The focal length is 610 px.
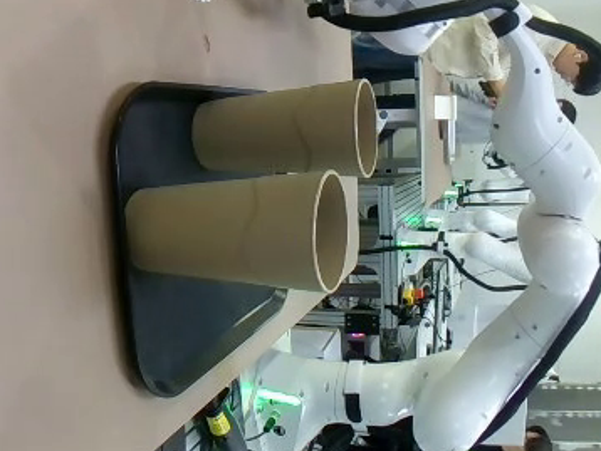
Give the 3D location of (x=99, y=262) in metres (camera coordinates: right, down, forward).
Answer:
(-0.144, 0.026, 0.421)

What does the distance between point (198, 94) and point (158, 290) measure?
0.582 ft

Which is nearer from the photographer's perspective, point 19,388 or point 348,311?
point 19,388

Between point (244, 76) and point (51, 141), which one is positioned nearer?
point (51, 141)

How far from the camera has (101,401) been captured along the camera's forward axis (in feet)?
1.367

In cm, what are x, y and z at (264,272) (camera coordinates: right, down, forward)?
(-2.4, 3.1, 40.1)

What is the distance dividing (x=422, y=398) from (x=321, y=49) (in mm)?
569

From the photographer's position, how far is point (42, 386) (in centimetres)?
35.6

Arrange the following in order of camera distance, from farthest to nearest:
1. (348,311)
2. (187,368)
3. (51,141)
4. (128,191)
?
(348,311) > (187,368) > (128,191) > (51,141)

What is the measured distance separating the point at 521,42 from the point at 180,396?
548 millimetres

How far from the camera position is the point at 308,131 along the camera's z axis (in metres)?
0.491

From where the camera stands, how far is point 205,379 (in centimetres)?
57.6

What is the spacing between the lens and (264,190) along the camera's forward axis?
0.404m

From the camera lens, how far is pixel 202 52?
57.3 cm

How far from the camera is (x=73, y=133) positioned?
0.389m

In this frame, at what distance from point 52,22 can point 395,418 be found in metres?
0.785

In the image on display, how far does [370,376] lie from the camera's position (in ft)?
3.107

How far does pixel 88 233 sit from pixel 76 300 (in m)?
0.048

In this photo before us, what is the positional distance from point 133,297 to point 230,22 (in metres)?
0.332

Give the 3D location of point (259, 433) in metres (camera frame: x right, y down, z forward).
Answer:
(-0.064, 0.327, 0.921)

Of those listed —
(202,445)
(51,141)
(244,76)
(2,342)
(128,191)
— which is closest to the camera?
(2,342)

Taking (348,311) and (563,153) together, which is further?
(348,311)

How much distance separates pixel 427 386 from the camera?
91.2 cm
